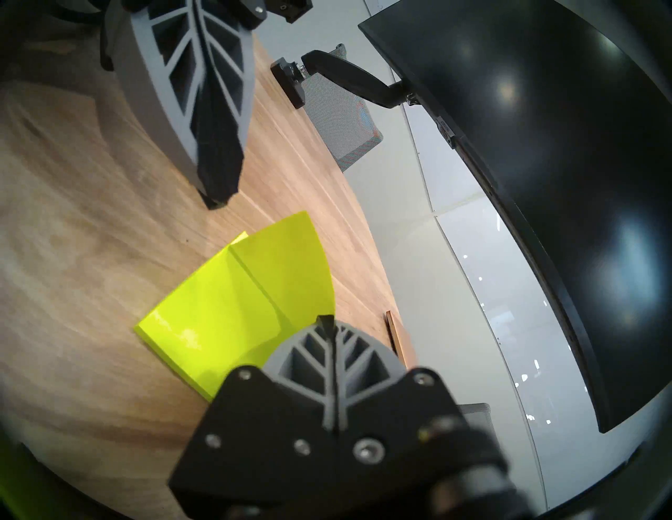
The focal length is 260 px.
(1) Depth to the surface at [329, 65], please.
Solution: 50.0 centimetres
(2) What's the depth of the sticky note at [291, 269] in this frame?
Solution: 12.7 centimetres
(3) How far is the sticky note at [291, 269] away from the surface at [258, 178]?
Solution: 13.6 centimetres
